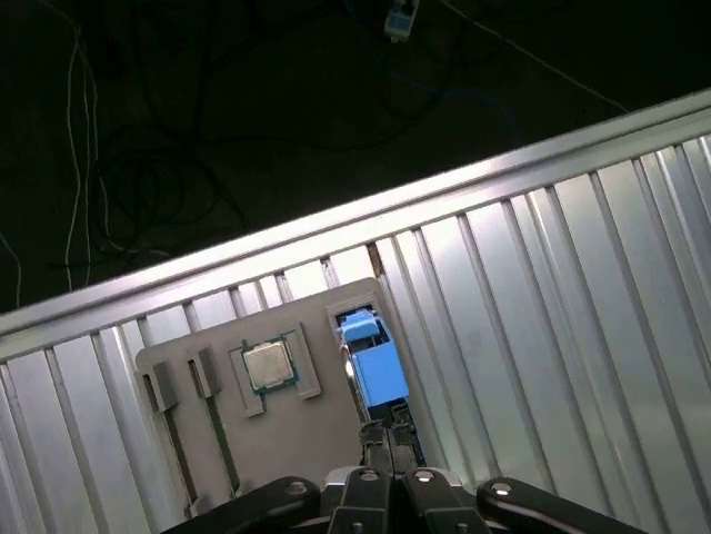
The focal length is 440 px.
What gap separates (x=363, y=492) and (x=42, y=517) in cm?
38.3

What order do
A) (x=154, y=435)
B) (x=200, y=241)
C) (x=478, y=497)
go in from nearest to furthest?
1. (x=478, y=497)
2. (x=154, y=435)
3. (x=200, y=241)

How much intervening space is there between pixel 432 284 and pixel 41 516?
0.370 m

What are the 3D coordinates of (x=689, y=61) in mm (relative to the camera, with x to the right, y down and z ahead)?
(947, -596, 1232)

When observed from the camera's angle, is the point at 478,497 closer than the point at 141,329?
Yes

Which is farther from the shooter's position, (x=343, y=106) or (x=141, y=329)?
(x=343, y=106)

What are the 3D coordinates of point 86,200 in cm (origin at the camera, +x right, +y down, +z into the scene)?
(-74.1, -19.7, 119.8)

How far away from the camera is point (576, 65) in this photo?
4.014 feet

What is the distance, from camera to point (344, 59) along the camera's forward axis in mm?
1205

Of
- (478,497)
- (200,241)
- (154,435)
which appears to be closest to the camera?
(478,497)

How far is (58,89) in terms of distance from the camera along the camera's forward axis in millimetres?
1195

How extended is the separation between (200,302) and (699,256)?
0.422 meters

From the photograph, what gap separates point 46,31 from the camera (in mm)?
1192

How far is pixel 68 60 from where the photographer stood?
3.917ft

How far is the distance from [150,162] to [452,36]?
906mm

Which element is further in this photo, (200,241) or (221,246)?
(200,241)

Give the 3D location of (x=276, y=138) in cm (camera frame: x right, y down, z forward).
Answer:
(-21.6, -36.5, 119.8)

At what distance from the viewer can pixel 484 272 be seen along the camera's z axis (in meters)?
0.366

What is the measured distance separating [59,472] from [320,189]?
939 mm

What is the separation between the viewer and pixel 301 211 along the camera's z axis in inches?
47.03

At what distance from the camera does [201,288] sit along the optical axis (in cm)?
36.2

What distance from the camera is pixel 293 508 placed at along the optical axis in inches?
4.06

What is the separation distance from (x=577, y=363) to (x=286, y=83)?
42.91 inches
